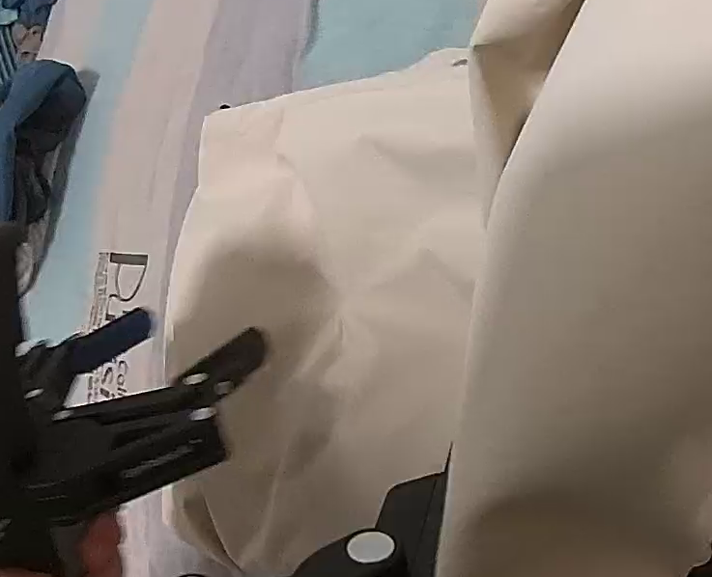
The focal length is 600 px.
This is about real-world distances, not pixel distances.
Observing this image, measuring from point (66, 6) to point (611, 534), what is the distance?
0.979m

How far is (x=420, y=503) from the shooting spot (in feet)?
0.302

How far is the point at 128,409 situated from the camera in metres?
0.191

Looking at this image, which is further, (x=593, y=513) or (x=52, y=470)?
(x=52, y=470)

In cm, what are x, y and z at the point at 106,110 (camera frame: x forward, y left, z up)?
(57.4, 27.6, 18.2)

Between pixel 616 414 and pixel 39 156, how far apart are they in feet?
2.469

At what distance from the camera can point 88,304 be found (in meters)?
0.506

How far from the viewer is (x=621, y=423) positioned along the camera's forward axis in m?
0.058

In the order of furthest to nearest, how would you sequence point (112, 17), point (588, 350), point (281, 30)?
point (112, 17) → point (281, 30) → point (588, 350)

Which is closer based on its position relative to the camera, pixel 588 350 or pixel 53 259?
pixel 588 350

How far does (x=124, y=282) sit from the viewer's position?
0.470 m

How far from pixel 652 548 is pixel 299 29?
41.7 cm

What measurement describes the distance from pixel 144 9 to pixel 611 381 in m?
0.674

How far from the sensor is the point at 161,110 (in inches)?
19.63

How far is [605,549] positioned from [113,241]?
0.507 meters

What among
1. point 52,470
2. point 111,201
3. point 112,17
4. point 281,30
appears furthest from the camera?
point 112,17

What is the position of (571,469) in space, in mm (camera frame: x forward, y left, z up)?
(61, -23, -20)

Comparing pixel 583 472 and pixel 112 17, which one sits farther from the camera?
pixel 112 17

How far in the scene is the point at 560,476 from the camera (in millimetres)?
61

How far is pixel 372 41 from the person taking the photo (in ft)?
1.176

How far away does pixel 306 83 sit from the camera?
0.385 metres

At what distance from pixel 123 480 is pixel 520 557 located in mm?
150

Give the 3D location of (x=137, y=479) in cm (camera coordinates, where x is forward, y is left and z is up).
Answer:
(17.8, 7.4, -6.0)
